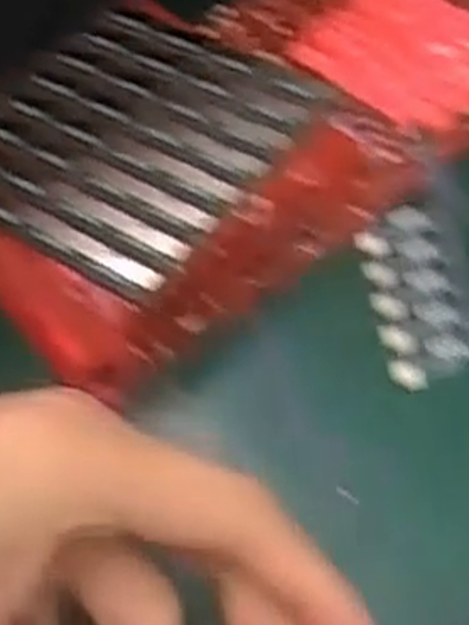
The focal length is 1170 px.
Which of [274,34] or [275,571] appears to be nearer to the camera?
[275,571]

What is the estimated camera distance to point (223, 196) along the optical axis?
0.361 meters

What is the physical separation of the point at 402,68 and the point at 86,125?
109mm

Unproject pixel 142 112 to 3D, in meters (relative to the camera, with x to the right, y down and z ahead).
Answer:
(-0.030, -0.066, 0.387)

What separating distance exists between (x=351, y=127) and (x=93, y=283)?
0.322 feet

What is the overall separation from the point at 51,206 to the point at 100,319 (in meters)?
0.043

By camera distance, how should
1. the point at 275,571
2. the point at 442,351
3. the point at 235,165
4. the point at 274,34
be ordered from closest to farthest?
the point at 275,571
the point at 442,351
the point at 235,165
the point at 274,34

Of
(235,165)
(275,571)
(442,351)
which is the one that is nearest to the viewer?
(275,571)

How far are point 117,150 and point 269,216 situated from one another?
5.9 cm

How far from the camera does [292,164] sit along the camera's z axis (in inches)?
14.15

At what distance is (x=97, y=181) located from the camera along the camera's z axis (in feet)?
1.230

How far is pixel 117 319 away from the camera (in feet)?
1.161

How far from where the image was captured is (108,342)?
35.4 cm

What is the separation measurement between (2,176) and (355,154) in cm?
11.3

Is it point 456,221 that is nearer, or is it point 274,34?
point 456,221

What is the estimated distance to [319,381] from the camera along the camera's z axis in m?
0.337

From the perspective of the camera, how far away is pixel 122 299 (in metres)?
0.354

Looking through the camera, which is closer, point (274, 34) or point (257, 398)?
point (257, 398)

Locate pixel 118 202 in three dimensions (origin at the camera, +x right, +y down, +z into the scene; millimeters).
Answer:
(-35, -34, 366)

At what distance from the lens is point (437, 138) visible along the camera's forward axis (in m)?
0.380

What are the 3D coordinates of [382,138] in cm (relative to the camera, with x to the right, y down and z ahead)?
(4.8, -5.7, 38.1)

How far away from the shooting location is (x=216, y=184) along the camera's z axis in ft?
1.196

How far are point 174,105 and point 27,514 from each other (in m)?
0.175
